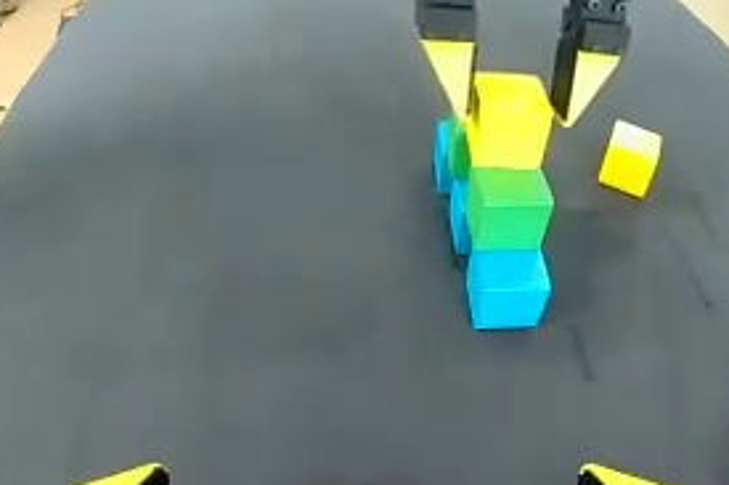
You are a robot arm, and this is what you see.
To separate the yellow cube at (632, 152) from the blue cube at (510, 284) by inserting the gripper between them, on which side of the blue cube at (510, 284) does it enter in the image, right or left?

right

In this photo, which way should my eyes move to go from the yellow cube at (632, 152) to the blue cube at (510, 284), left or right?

left

